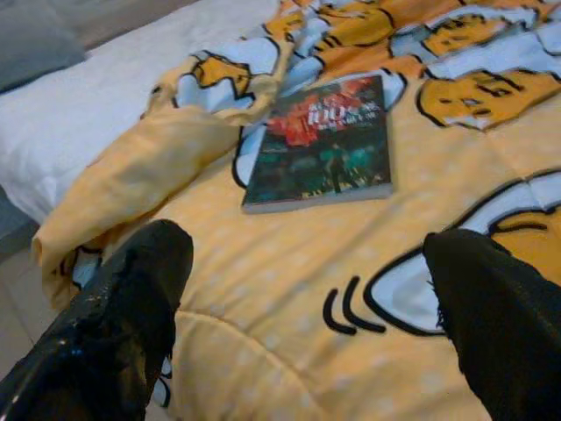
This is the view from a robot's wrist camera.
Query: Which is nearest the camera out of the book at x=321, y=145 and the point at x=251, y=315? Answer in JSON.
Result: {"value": "point at x=251, y=315"}
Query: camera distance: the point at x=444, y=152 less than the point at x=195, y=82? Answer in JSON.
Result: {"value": true}
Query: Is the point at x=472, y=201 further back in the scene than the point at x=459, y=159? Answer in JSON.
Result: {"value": false}
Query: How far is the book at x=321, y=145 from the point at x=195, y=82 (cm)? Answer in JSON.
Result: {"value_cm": 21.0}
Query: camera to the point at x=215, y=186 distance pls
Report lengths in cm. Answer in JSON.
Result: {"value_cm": 38.1}
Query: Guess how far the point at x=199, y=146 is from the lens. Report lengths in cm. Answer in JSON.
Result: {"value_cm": 38.8}
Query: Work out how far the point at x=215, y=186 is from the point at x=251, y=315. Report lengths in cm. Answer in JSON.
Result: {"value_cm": 16.0}
